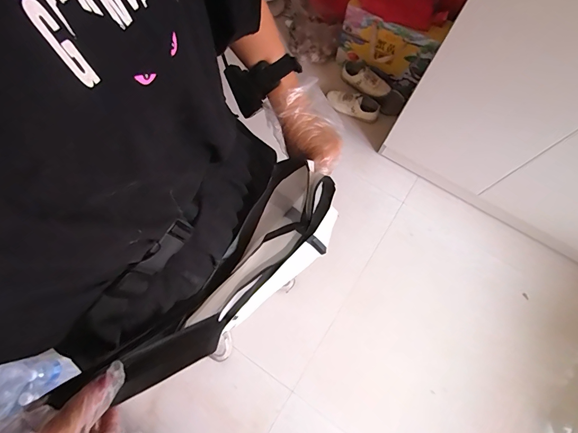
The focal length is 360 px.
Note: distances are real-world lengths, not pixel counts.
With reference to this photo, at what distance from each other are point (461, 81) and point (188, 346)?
932mm

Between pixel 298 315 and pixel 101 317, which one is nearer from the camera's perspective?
pixel 101 317

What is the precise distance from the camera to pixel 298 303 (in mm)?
1235

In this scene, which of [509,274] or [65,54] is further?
[509,274]

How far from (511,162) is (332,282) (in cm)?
65.5

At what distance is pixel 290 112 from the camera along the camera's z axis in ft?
1.433

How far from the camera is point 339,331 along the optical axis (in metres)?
1.225

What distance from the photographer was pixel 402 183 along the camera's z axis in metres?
1.360

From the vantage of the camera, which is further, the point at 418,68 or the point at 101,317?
the point at 418,68

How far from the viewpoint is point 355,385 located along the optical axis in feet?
3.877

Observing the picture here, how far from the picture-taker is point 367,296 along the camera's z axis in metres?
1.275

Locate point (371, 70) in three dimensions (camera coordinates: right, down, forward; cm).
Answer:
(31.6, -56.9, 137.5)

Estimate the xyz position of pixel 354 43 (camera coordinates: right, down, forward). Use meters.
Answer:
(0.246, -0.662, 1.348)

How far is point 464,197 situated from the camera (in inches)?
51.31

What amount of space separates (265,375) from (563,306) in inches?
39.72

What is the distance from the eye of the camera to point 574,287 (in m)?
1.240

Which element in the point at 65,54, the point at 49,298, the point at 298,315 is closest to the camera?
the point at 65,54

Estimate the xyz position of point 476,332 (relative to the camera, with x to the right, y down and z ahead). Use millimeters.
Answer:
(618, 383, 1250)

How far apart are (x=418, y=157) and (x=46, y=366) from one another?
1.316 metres

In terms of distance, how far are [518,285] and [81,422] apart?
1.351 meters

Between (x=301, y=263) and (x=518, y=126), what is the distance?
25.97 inches

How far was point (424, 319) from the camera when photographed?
1255 millimetres

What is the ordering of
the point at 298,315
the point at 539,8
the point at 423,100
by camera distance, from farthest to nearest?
the point at 298,315 → the point at 423,100 → the point at 539,8
